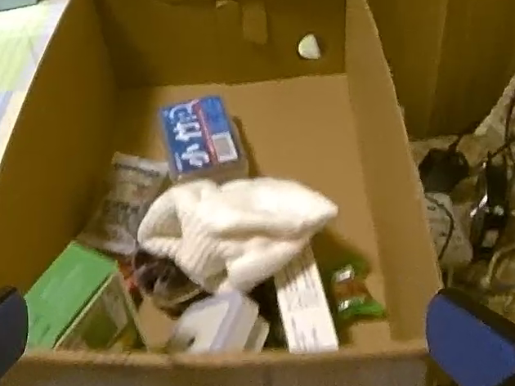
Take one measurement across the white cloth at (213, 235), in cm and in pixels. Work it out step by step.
Actual size ≈ 10.5 cm
Opposite edges: (137, 235), (313, 235)
Size in the image = 313 - 137 = 176 px
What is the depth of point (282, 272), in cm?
35.5
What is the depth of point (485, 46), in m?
0.95
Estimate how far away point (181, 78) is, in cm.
54.8
